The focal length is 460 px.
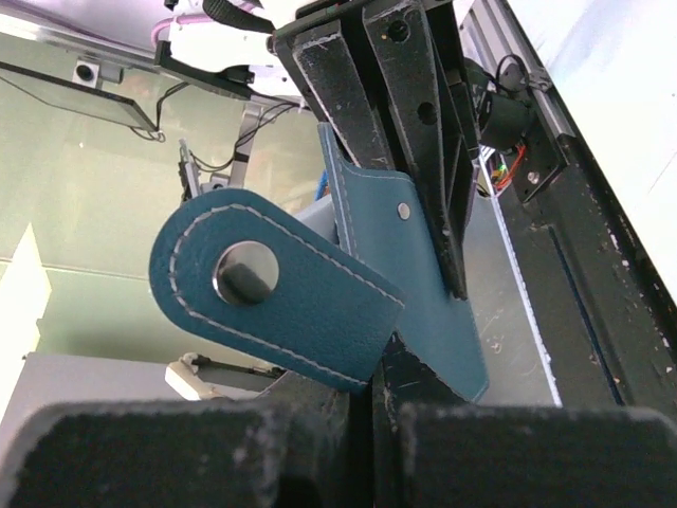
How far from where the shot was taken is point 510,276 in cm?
52.5

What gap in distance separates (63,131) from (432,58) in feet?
4.275

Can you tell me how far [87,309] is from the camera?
1.787m

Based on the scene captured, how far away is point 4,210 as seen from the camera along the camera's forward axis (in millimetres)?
1396

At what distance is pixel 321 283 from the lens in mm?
83

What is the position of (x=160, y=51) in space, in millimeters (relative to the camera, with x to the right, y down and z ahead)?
(-180, -206, 472)

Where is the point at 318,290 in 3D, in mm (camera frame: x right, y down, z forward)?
(-3, 7, 82)

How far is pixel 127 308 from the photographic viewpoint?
179.4cm

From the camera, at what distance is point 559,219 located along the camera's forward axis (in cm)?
46.6

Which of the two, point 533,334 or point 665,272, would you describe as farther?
point 533,334

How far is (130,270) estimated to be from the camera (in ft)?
5.370

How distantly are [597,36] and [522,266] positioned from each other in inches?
10.05

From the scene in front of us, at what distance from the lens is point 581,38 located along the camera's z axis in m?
0.482

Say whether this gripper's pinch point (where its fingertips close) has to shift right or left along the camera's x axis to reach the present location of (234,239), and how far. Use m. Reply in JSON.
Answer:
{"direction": "left", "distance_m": 0.025}

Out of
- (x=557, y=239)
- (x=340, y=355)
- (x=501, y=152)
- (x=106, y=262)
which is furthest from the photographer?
(x=106, y=262)

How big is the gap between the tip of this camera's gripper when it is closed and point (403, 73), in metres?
0.091

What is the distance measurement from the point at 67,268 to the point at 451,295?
67.74 inches

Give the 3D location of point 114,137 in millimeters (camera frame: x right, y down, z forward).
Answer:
(-593, -311, 1244)

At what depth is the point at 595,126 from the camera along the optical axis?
0.444 m

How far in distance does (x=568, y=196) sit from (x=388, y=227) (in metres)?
0.373

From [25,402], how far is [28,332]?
0.877 feet

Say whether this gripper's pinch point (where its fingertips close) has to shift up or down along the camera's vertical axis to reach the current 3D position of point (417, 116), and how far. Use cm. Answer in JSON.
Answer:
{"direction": "up", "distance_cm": 7.2}

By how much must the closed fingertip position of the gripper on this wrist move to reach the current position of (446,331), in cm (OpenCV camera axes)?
(3.5, 1.4, 3.2)

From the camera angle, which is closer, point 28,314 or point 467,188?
point 467,188

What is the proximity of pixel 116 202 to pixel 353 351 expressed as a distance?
4.911ft

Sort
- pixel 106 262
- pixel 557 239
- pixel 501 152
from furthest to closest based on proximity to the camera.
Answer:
pixel 106 262
pixel 501 152
pixel 557 239

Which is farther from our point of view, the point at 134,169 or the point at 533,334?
the point at 134,169
